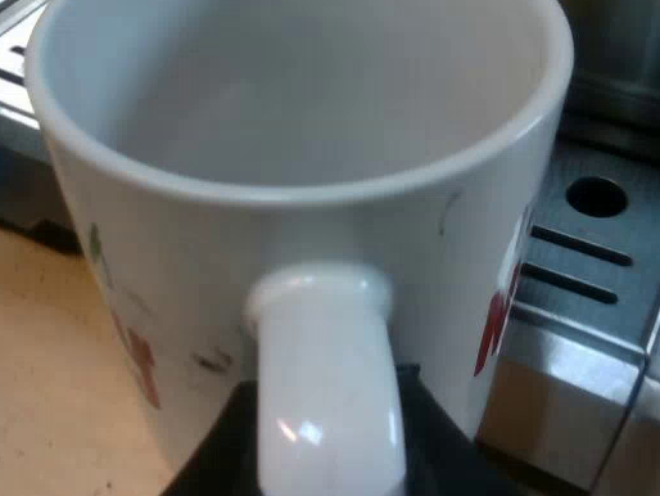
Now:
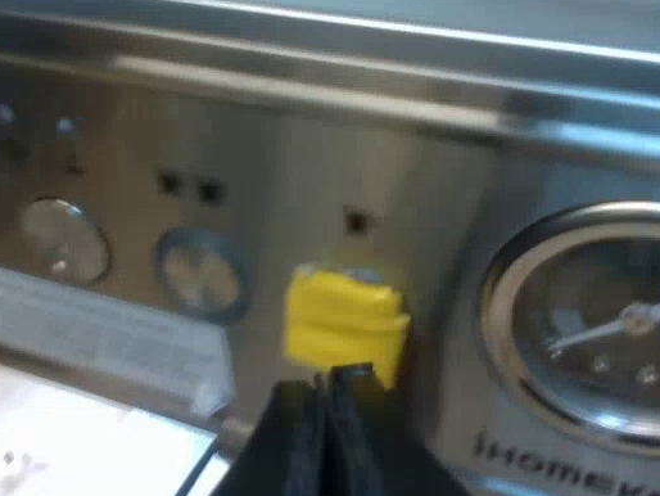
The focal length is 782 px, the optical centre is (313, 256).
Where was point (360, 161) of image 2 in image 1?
out of view
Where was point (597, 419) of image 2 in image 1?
out of view
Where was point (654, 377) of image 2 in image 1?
out of view
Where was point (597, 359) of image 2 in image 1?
out of view
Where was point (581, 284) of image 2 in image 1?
out of view
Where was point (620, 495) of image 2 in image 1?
out of view
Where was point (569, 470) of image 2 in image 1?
out of view
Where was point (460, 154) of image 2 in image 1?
out of view
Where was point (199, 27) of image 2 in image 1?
out of view
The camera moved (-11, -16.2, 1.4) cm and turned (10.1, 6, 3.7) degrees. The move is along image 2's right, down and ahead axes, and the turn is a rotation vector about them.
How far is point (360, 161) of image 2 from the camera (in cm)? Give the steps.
Same point in image 1: out of view, so can't triangulate
Estimated depth ≈ 12.0 cm
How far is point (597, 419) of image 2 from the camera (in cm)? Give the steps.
Same point in image 1: out of view, so can't triangulate
Estimated depth ≈ 13.2 cm
